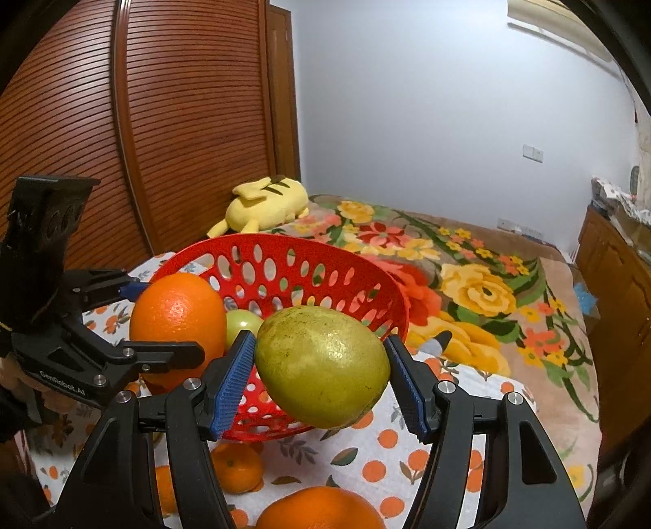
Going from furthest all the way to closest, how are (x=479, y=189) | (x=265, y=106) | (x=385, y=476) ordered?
(x=479, y=189)
(x=265, y=106)
(x=385, y=476)

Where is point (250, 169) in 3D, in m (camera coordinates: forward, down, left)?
(1.059, -0.462, 0.318)

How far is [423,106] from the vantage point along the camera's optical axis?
1.40 m

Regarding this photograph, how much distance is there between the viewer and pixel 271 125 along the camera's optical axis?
1054mm

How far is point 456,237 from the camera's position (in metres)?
1.00

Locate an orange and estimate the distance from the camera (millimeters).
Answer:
(177, 313), 140 millimeters

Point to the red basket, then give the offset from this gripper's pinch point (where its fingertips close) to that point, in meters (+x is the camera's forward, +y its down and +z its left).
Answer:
(309, 261), offset (0.165, -0.046, 0.012)

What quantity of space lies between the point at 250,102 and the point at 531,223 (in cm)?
201.3

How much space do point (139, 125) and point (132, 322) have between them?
2.609ft

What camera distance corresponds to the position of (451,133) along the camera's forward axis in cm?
140.5

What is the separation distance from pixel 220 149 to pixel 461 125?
5.102 feet

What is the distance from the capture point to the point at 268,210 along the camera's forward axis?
958mm

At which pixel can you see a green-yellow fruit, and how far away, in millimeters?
(324, 372), 83 millimeters

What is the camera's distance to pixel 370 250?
95.8 cm

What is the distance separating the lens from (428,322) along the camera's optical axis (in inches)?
24.91

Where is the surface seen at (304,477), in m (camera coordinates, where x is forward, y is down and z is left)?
(0.155, 0.173, 0.012)

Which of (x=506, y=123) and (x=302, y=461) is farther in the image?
(x=506, y=123)

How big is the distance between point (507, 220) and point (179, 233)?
6.832 ft

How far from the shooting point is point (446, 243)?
0.97 m

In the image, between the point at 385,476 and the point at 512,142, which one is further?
the point at 512,142
